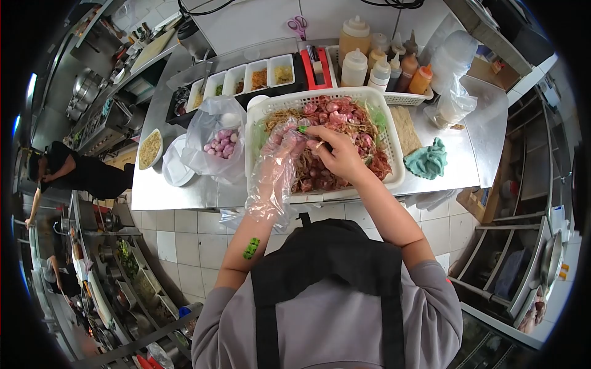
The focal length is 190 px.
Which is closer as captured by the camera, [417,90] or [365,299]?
[365,299]

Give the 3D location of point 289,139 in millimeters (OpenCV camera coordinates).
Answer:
(-16, -84, 315)

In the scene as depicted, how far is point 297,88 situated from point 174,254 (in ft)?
5.597

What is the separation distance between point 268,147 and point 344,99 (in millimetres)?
232

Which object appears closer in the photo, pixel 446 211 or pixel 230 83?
pixel 230 83

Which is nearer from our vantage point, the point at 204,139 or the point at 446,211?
the point at 204,139

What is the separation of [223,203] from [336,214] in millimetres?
912

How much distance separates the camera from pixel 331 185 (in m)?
0.424

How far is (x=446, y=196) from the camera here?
0.523 meters

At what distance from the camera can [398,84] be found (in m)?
0.444

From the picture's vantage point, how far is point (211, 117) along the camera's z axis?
46.9 cm

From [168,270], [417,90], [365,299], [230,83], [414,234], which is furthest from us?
[168,270]

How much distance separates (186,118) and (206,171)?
0.897 feet

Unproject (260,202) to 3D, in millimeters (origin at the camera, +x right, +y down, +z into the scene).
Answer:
(-67, 23, 331)

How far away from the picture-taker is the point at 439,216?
1.087 m

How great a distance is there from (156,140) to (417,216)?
1.539 metres

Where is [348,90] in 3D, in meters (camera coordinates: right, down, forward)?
(0.125, -0.248, 0.416)

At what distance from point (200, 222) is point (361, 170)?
145.4 centimetres

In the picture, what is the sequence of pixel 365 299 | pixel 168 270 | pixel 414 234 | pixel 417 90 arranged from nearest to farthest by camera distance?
1. pixel 365 299
2. pixel 414 234
3. pixel 417 90
4. pixel 168 270

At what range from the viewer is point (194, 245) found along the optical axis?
1.380 metres

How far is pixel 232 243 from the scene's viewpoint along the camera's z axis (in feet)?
1.196

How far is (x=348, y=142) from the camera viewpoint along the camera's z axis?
303 mm

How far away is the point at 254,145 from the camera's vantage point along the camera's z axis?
1.334 feet
